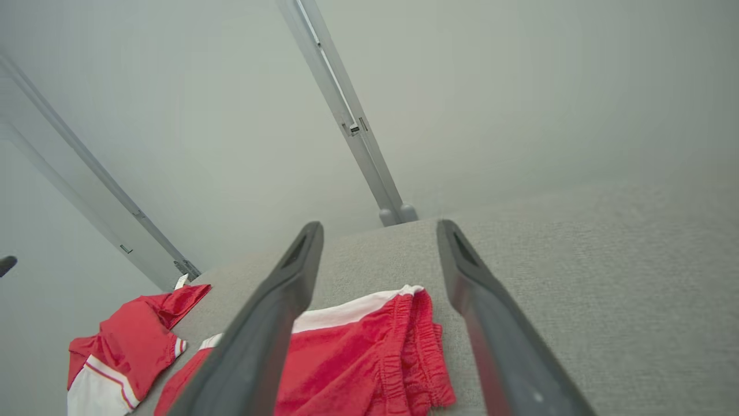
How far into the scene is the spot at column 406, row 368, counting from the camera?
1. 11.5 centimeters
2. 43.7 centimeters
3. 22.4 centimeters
3. 22.4 centimeters
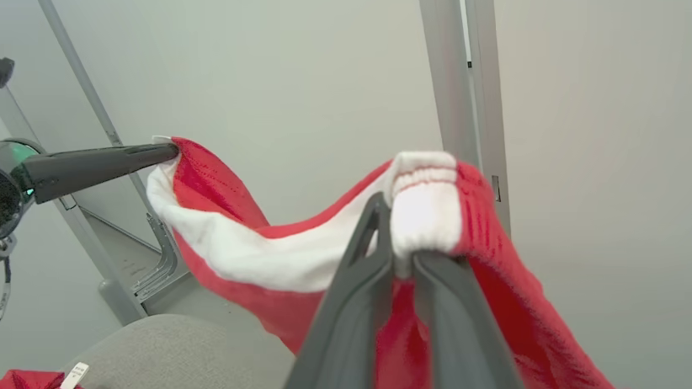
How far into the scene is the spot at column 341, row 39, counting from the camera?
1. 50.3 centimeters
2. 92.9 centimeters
1. 50.3 centimeters
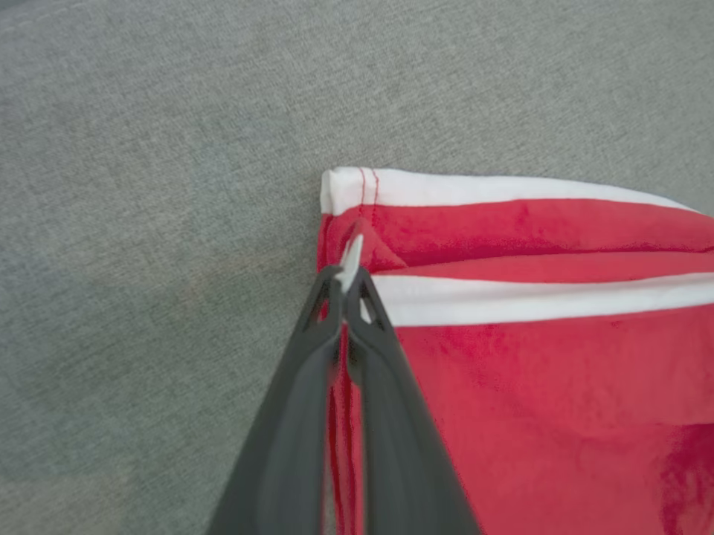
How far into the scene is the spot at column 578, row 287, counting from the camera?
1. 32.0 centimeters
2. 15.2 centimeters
2. 15.2 centimeters
